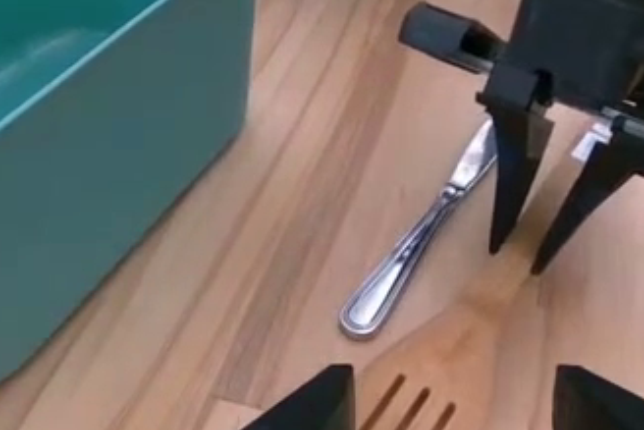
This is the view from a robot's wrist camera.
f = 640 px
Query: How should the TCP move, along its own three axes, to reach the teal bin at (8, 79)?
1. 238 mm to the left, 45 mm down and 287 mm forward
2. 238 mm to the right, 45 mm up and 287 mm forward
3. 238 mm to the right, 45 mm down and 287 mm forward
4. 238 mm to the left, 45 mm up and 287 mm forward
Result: 4.
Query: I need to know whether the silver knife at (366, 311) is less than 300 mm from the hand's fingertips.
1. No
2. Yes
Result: 2.
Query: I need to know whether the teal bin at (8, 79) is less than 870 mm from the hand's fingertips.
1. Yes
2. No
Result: 1.
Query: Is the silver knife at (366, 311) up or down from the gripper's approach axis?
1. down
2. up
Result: 1.
